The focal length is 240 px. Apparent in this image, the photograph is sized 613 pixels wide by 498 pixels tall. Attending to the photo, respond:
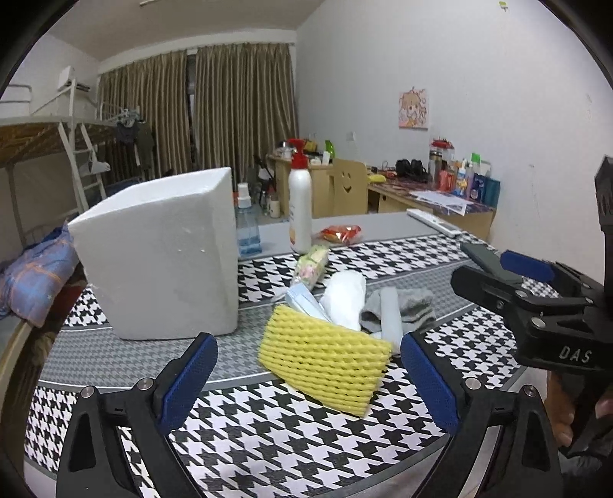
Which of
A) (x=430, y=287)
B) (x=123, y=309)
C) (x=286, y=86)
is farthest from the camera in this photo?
(x=286, y=86)

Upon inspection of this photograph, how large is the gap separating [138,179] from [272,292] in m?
3.645

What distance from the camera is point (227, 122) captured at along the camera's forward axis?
300.0 cm

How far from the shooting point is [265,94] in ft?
9.765

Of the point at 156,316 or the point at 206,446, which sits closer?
the point at 206,446

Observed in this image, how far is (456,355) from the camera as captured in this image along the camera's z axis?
0.215m

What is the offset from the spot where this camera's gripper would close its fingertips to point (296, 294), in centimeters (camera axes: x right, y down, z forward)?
(-1.2, -0.7, 10.4)

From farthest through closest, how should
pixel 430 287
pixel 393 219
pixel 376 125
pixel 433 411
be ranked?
1. pixel 376 125
2. pixel 393 219
3. pixel 430 287
4. pixel 433 411

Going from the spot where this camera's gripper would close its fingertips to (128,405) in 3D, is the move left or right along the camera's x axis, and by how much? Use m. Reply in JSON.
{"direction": "left", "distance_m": 0.058}

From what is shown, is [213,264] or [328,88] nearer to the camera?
[213,264]

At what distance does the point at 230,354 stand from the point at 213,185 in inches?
6.67

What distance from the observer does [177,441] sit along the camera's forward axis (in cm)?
13.4

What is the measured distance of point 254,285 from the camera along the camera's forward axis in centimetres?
34.1

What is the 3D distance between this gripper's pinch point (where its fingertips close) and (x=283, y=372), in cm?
9.1

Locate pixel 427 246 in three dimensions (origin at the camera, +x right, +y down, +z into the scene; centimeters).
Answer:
(25.8, -4.4, 46.4)

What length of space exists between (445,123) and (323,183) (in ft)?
3.518

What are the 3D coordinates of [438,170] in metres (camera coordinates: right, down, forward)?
(0.733, -0.544, 1.107)

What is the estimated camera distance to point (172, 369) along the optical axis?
2.96 inches

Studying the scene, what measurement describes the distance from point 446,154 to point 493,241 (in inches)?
22.33

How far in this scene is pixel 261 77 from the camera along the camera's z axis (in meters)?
2.795

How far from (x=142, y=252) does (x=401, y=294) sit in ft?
0.963

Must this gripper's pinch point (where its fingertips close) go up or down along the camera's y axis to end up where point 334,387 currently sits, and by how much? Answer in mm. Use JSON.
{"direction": "down", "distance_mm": 62}

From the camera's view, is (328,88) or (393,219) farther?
(328,88)

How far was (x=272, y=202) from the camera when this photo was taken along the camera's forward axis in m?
2.841

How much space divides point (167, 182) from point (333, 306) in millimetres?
297

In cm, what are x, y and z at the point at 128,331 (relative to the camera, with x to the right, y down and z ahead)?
(-21.8, 7.9, 21.7)

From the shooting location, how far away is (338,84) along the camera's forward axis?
6.673 feet
